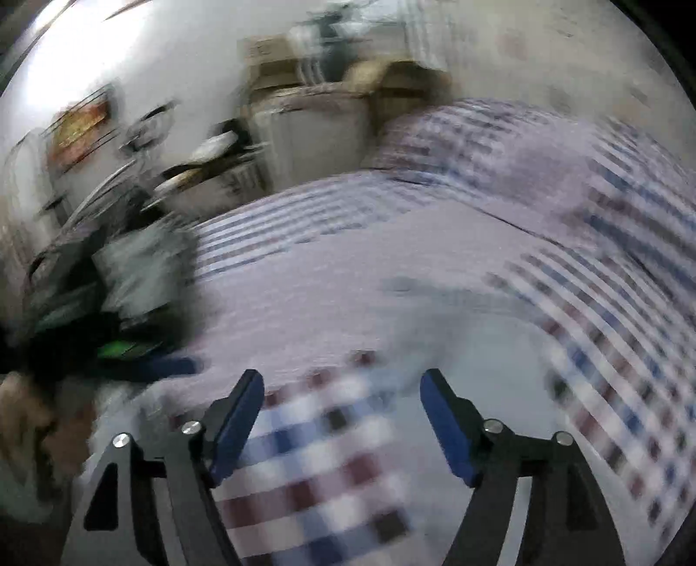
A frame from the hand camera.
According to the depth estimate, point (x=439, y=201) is 47.4 cm from the camera.
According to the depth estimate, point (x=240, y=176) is 119.4 cm from the camera.
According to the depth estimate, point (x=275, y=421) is 19.4 cm from the camera.
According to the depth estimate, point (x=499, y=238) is 35.4 cm from the camera.
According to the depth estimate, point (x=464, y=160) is 51.8 cm from the camera.
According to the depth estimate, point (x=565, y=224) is 34.6 cm from the camera.
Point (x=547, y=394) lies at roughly 16.8 cm from the camera.
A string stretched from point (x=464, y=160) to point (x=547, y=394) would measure 54.6 cm.
